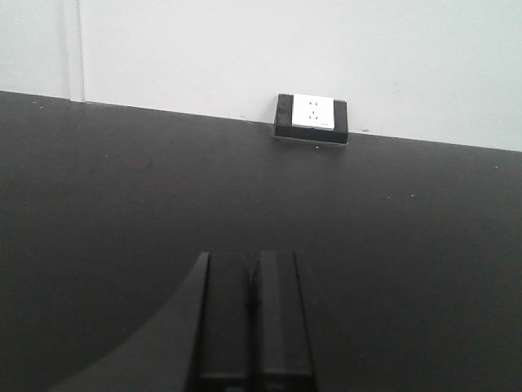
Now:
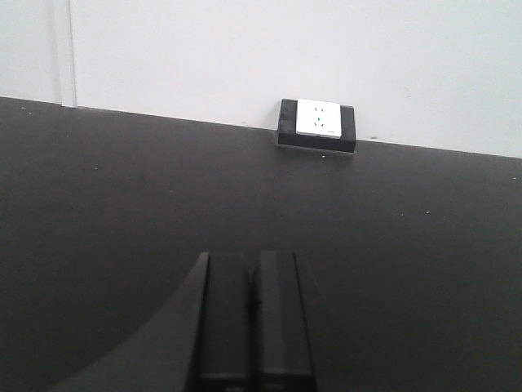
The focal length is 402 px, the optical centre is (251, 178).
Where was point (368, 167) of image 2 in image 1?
[359, 157]
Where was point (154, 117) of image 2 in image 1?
[158, 111]
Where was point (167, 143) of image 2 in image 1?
[171, 135]
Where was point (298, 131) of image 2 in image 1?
[293, 123]
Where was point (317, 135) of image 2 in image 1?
[312, 128]
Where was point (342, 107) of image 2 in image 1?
[336, 101]
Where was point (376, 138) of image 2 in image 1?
[367, 131]
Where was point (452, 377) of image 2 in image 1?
[423, 329]
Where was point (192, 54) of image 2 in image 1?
[194, 51]
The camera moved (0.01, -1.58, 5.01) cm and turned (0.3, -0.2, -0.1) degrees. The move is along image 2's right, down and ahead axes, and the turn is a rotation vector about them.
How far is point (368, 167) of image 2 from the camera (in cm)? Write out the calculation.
Match in image 1: (359, 157)
Lens distortion: small
Without the rotation = (359, 157) rotated by (-0.3, 0.2, 0.1) degrees = (361, 159)
Shift in y = 159 - 167 = -8 px, too small to triangulate
Estimated depth ≈ 70.8 cm
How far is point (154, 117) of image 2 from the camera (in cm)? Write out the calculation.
Match in image 1: (158, 111)
Lens distortion: small
Without the rotation = (158, 111) rotated by (-0.3, 0.2, 0.1) degrees = (160, 113)
Shift in x = 160 - 154 = 6 px, too small to triangulate
Estimated depth ≈ 82.9 cm
